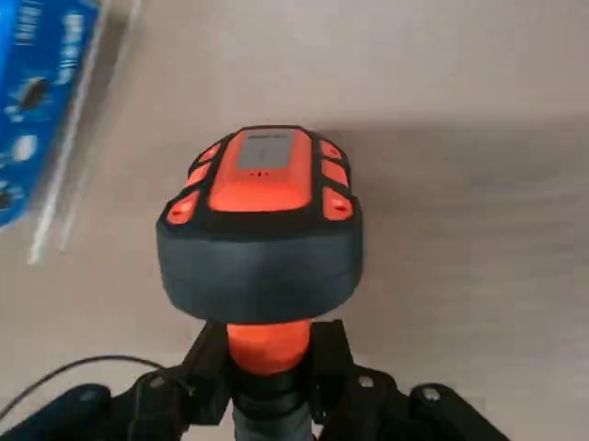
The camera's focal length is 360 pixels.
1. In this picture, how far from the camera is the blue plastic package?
20.1 cm.
